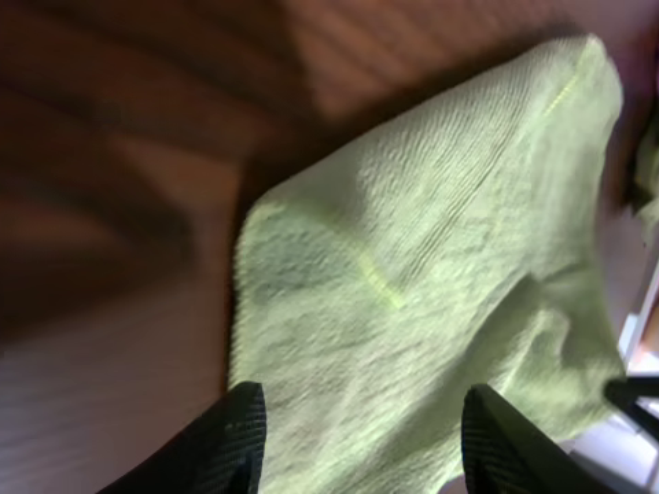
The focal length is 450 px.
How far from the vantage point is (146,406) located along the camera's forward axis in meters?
0.116

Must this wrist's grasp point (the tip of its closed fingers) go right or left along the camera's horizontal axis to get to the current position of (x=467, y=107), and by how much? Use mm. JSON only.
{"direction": "right", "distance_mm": 42}

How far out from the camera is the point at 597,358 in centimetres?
26.9

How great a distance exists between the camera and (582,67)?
0.725ft

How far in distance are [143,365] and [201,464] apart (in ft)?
0.178

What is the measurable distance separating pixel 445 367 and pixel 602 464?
11.862 ft

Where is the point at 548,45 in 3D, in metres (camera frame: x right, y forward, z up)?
(0.099, 0.194, 0.091)

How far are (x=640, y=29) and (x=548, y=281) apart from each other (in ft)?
0.777

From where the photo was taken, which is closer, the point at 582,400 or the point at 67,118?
the point at 67,118

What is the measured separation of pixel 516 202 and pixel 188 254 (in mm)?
195

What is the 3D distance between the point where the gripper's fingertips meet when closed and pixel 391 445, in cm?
12.5

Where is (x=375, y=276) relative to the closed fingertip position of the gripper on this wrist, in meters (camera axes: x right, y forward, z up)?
(0.009, 0.043, 0.025)

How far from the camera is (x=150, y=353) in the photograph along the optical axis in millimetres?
112

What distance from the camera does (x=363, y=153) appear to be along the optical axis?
0.126 m

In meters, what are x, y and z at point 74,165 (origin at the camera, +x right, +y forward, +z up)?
(-0.048, 0.088, 0.016)

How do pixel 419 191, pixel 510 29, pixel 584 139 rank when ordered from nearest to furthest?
pixel 419 191 → pixel 510 29 → pixel 584 139

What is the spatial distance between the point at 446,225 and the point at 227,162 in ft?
0.277

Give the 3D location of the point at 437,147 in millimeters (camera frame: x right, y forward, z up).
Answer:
(35, 141, 32)

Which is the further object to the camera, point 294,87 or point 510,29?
point 510,29

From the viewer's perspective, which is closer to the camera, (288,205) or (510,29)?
(288,205)

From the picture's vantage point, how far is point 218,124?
10.6cm

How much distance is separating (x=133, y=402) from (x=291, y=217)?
0.199ft

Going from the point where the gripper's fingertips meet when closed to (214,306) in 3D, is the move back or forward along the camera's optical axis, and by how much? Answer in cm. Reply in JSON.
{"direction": "forward", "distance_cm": 2.7}

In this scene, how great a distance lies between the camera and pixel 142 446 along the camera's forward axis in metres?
0.119

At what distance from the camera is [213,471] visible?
0.230ft

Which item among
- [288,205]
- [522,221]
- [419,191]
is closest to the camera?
[288,205]

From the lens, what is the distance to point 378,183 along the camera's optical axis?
128mm
